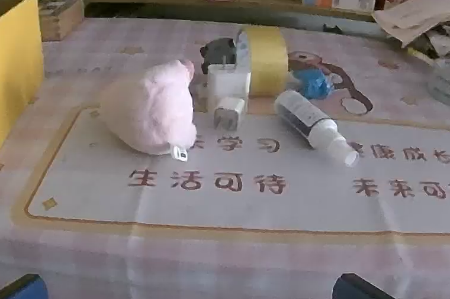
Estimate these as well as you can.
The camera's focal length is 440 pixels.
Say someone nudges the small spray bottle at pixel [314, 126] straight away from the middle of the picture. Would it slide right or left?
right

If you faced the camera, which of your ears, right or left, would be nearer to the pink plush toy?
right

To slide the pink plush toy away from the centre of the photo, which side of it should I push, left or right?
right

